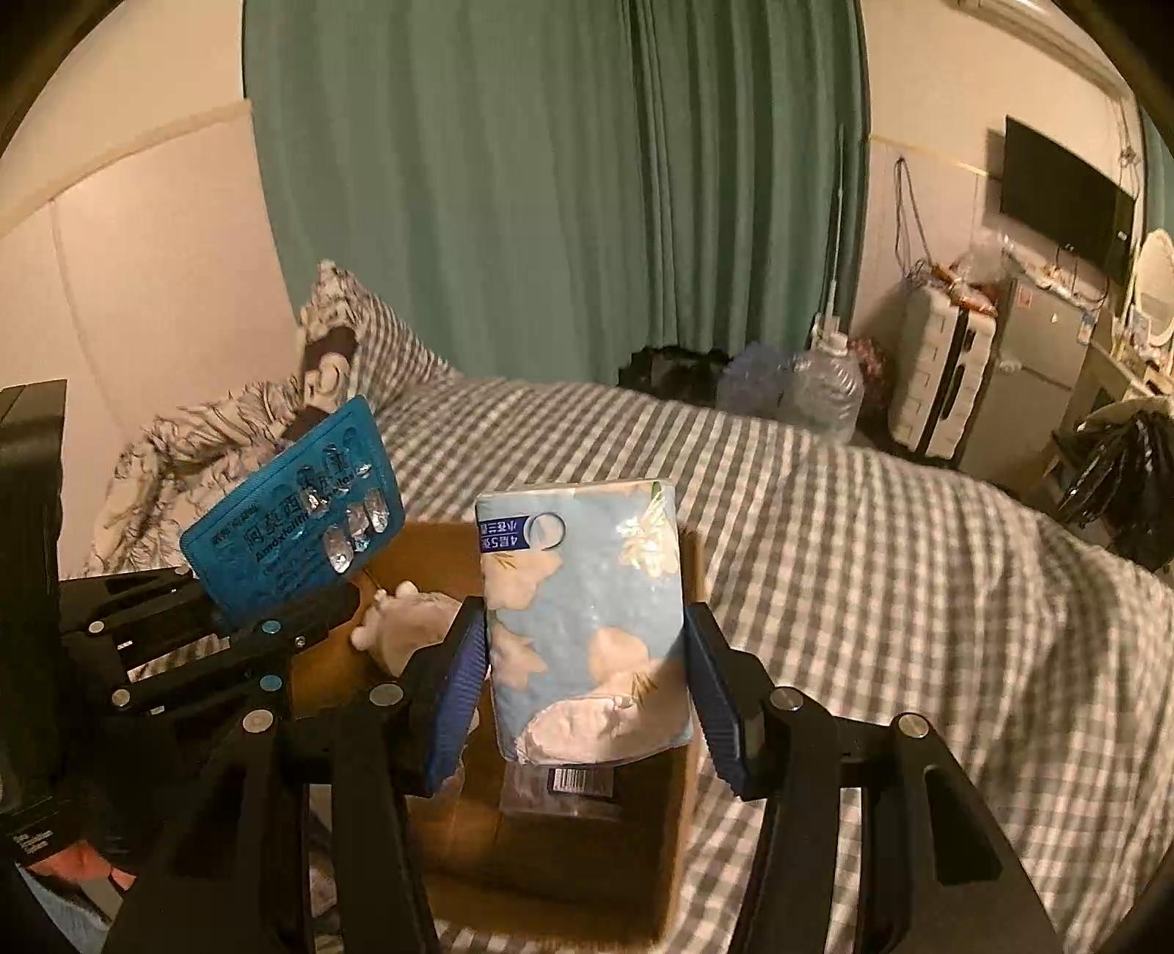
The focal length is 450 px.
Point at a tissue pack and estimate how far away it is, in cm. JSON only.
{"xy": [580, 564], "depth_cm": 10.7}
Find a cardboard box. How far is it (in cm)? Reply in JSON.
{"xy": [593, 882], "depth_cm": 16.4}
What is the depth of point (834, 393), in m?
1.183
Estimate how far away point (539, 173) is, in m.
1.023
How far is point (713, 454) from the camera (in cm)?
39.5
